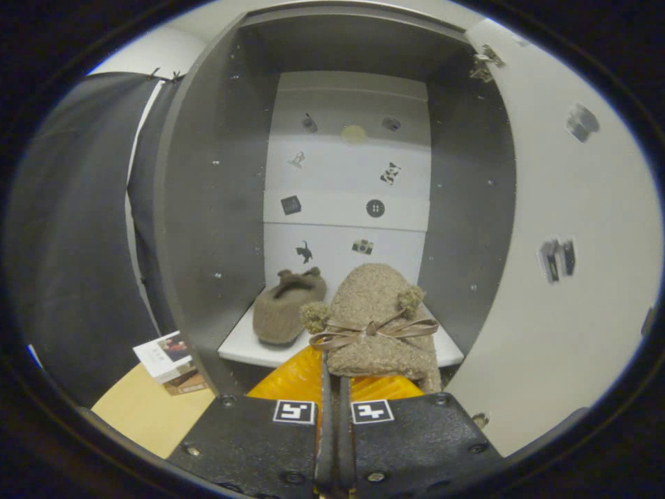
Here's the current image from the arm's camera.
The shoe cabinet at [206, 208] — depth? ~24.1 centimetres
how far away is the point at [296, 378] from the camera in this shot ~9.1 centimetres
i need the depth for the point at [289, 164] ~44.3 centimetres
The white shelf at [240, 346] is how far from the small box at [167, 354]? ~36.5 centimetres
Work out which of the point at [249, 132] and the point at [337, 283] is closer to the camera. the point at [249, 132]
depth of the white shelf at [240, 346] ~26.5 centimetres
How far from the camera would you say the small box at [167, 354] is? ~40.8 centimetres
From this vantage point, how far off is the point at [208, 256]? ~25.5 centimetres
